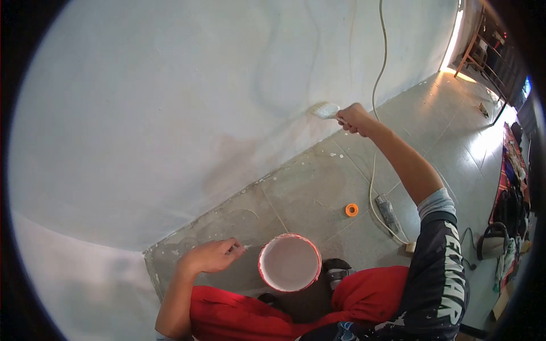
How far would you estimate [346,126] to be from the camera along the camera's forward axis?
16.99 inches

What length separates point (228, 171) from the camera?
0.61 metres

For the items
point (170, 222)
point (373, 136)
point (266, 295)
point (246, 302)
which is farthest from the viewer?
point (170, 222)

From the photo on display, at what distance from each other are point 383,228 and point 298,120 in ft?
1.74

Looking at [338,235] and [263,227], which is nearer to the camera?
[338,235]

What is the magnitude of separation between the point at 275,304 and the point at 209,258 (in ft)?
1.32

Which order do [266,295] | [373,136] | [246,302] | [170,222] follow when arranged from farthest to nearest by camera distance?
[170,222], [266,295], [246,302], [373,136]

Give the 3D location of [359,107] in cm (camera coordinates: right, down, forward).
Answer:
(21.5, -16.8, 39.0)

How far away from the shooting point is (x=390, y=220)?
57.1 centimetres

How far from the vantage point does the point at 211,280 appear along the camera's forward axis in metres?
0.63

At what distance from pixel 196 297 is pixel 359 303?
1.087ft

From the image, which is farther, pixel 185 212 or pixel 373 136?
pixel 185 212

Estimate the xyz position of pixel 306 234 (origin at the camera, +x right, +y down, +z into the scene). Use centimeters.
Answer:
(12.0, 24.2, 64.2)

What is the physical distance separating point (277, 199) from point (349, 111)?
0.45 metres

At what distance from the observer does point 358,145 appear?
2.428 ft

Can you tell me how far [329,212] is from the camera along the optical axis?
2.149 feet

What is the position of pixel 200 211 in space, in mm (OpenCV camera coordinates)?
(-341, 180, 731)

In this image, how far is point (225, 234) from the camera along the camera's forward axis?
2.267 feet

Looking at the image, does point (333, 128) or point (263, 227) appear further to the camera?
point (333, 128)

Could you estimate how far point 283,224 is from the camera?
673 mm

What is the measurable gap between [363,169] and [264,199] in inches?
17.67

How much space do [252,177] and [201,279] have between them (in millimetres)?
528

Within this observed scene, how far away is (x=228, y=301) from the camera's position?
1.092ft
